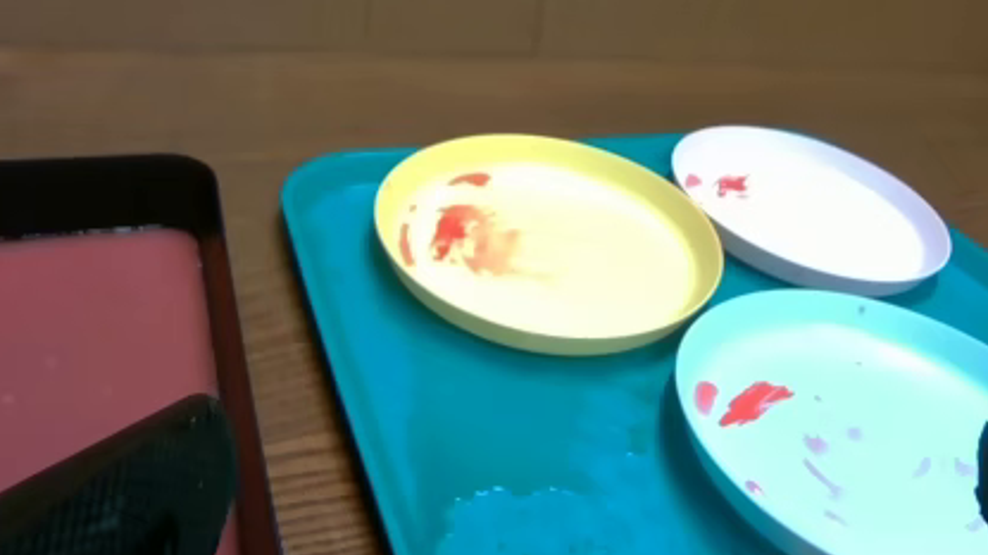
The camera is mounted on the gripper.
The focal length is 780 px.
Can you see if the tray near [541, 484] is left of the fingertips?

yes

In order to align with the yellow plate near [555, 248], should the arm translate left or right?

left

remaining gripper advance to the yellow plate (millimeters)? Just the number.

287

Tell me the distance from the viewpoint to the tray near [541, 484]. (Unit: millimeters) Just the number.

292

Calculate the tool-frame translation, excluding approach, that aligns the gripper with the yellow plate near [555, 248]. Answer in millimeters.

left: 29 / down: 154

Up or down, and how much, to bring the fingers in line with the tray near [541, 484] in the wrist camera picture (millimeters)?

down: 165

